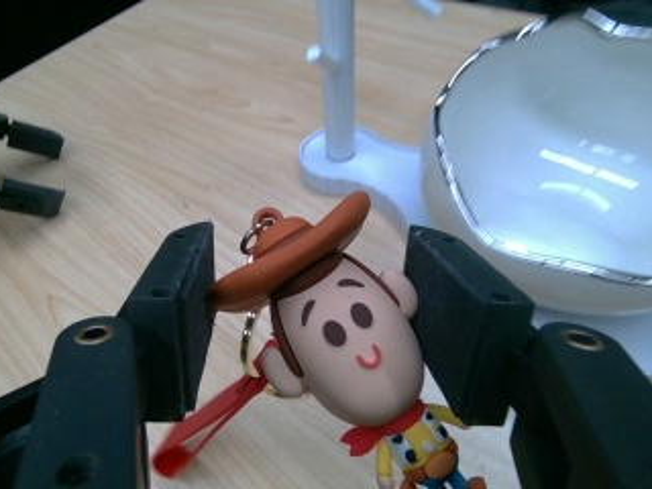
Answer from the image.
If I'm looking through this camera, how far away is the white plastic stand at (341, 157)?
Around 29.9 centimeters.

